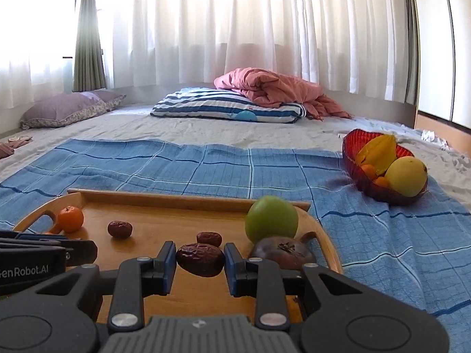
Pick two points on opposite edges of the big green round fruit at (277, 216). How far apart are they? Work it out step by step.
Real span ≈ 5.8 cm
Endpoints: (244, 222), (297, 213)
Span in the image = √((297 - 244)² + (222 - 213)²) = 54 px
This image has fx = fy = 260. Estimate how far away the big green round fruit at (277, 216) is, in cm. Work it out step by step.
Depth = focal length × real span / span in the image = 260 × 5.8 / 54 = 27.9 cm
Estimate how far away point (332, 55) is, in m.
1.312
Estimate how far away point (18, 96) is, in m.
1.058
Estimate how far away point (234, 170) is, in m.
0.502
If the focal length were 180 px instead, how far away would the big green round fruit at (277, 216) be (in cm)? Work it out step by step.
Depth = focal length × real span / span in the image = 180 × 5.8 / 54 = 19.3 cm
